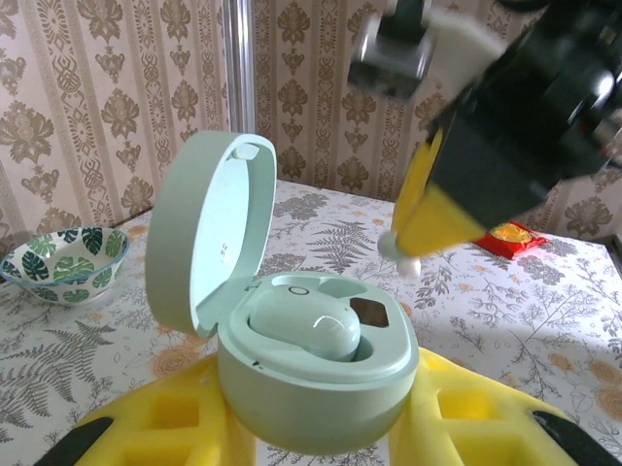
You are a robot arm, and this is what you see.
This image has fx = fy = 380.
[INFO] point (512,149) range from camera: 6.8in
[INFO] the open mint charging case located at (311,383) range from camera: 2.8in
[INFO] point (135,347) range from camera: 14.5in
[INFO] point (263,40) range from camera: 29.3in
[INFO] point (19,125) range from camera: 17.7in
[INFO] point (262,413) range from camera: 2.9in
